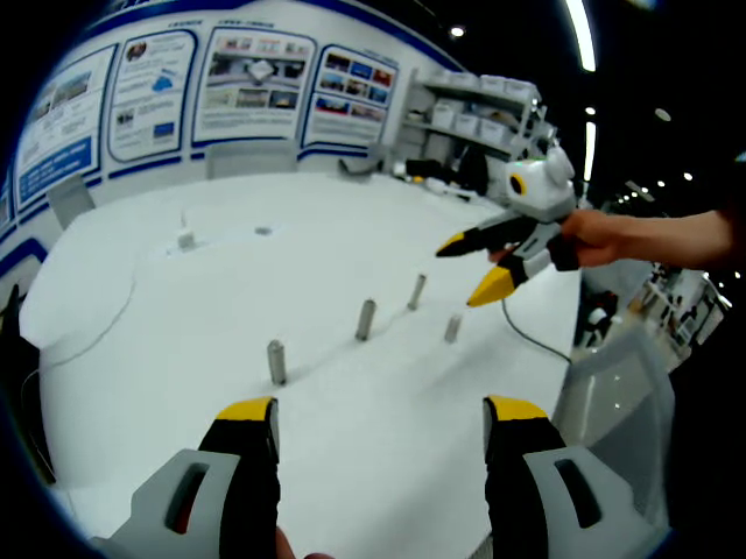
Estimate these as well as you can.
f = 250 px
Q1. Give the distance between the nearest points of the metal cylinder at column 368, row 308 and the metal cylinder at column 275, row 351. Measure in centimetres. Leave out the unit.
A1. 10.2

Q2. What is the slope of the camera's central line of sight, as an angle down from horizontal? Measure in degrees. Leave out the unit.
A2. 33

